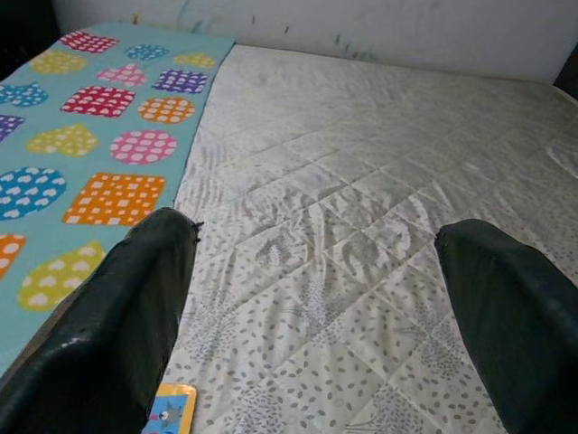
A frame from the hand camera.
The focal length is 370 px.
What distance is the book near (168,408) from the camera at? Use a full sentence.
Judging by eye, the book near (168,408) is 38.3 centimeters from the camera.

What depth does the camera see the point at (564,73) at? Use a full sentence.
Judging by eye, the point at (564,73) is 134.7 centimeters from the camera.

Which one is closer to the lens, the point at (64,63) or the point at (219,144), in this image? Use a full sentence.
Of the point at (64,63) and the point at (219,144), the one in front from the camera's view is the point at (219,144).

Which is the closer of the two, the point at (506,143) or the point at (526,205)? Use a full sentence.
Depth-wise, of the point at (506,143) and the point at (526,205), the nearer is the point at (526,205).

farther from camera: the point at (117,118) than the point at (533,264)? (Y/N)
Y

